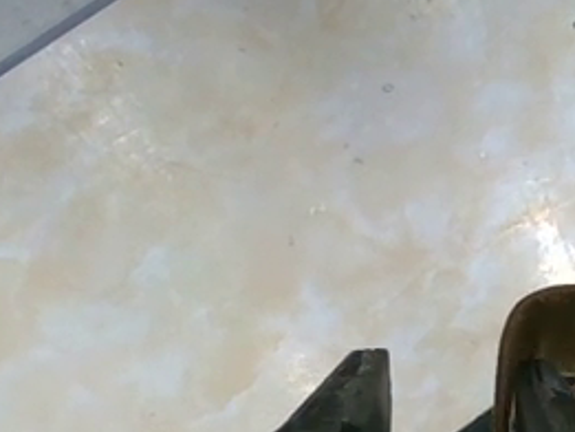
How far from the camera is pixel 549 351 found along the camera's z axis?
0.454ft

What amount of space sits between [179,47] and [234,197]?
0.149 ft

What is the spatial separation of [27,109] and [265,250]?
7.7cm

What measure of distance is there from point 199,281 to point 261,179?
0.035 metres

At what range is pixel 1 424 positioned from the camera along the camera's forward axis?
27.9cm

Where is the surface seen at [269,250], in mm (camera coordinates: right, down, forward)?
(-4, 10, 284)

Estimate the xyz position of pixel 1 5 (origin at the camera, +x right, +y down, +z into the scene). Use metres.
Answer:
(-0.064, -0.048, 0.233)

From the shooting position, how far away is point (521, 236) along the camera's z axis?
1.030ft

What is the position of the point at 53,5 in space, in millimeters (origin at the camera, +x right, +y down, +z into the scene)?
(-53, -49, 236)

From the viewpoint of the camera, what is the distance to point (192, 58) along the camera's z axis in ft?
0.829

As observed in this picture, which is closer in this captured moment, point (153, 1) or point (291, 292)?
point (153, 1)

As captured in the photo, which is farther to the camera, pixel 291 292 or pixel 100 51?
pixel 291 292

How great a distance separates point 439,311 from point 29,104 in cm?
14.5

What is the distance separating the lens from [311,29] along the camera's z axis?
259mm

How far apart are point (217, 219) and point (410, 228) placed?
62mm

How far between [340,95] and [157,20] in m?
0.055

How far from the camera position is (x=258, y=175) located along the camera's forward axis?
0.272 m

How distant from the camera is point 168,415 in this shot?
11.69 inches

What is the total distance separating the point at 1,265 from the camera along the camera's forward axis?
259 mm

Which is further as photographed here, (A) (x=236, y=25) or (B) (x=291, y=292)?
(B) (x=291, y=292)

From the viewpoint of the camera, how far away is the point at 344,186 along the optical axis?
283mm
